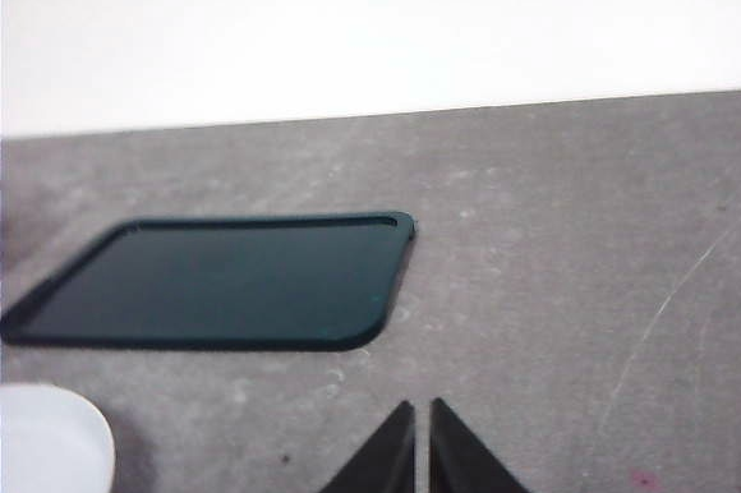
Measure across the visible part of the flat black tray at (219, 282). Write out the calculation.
True size ≈ 27.2 cm
Edge pixels: (28, 291), (400, 279)
Size in pixels = √((400 - 28)² + (291 - 279)²) = 372 px
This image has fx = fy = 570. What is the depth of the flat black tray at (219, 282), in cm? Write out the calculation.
Distance from the camera = focal length · true size / size in pixels = 570 · 27.2 / 372 = 41.7 cm
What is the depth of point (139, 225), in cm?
49.8
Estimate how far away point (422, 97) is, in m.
0.683
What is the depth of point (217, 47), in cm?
68.3
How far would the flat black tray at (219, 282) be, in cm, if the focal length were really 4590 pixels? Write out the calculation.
Distance from the camera = focal length · true size / size in pixels = 4590 · 27.2 / 372 = 335.6 cm
